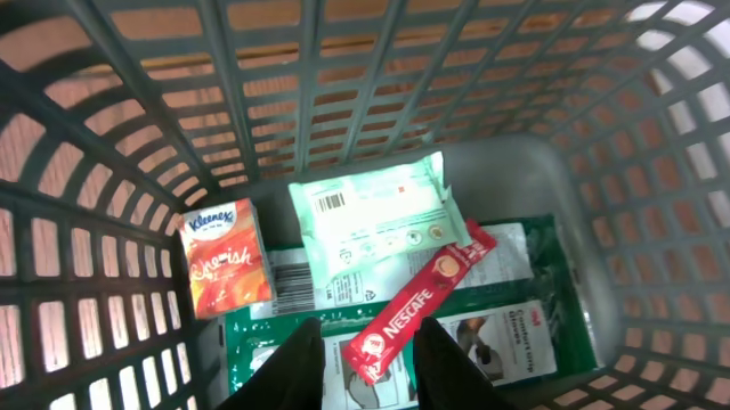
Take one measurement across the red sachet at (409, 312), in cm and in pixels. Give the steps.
True span ~ 15.6 cm
Endpoints: (354, 370), (486, 233)
Span in pixels = sqrt((486 - 354)**2 + (370 - 233)**2) = 190 px
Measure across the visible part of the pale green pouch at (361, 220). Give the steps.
True span ~ 12.9 cm
Endpoints: (302, 236), (452, 197)
Span in pixels = sqrt((452 - 302)**2 + (236 - 197)**2) = 155 px
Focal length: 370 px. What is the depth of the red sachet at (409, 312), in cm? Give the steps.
Depth = focal length * true span / span in pixels = 370 * 15.6 / 190 = 30.4 cm
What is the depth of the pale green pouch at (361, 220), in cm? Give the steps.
Depth = focal length * true span / span in pixels = 370 * 12.9 / 155 = 30.8 cm
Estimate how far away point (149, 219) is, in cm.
22.9
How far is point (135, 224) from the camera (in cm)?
21.4
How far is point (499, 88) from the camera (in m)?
0.256
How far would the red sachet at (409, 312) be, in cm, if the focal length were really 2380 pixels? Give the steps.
Depth = focal length * true span / span in pixels = 2380 * 15.6 / 190 = 195.4 cm
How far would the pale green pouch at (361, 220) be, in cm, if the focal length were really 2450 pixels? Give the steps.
Depth = focal length * true span / span in pixels = 2450 * 12.9 / 155 = 203.9 cm
